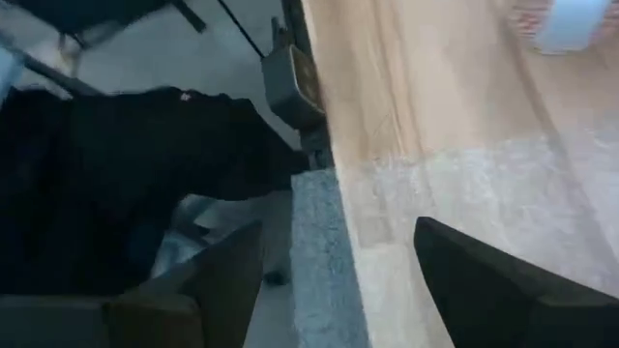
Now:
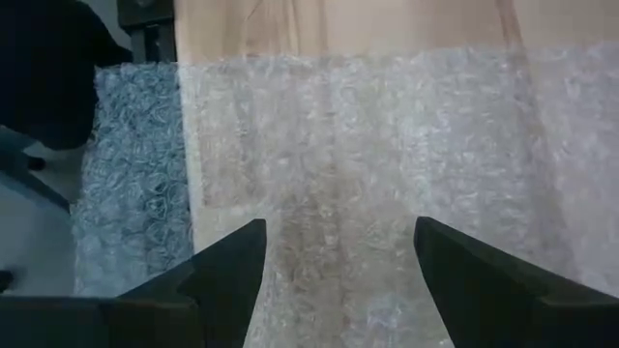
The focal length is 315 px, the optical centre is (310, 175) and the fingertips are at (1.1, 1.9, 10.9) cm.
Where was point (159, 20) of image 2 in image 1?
[321, 145]
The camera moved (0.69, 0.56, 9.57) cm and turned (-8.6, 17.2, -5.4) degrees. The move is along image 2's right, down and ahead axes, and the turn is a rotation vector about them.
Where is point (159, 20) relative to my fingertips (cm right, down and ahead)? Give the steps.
In image 1: (321, 145)
Lens distortion: small
Corrected for the turn = (321, 145) rotated by (8.6, -17.2, 5.4) degrees = (229, 91)
Parallax in y = 91 - 20 = 71 px
Pixels from centre = 91 - 175 = -84 px
Depth = (focal length * move down - pixels from centre * move ahead) / parallax = (315 * 0.56 - (-84) * 9.57) / 71 = (176.4 - (-803.88)) / 71 = 980.28 / 71 = 13.8 cm
Right of the camera = (x - centre x) * depth / focal length = (159 - 310) * 13.8 / 315 = -6.6 cm
Down from the camera = (y - centre y) * depth / focal length = (20 - 175) * 13.8 / 315 = -6.8 cm
From the fingertips = (right, down, depth) - fingertips = (-6.6, -6.8, 13.8) - (1.1, 1.9, 10.9) = (-7.7, -8.7, 2.9) cm
If I closed now, would that point be between the fingertips? no
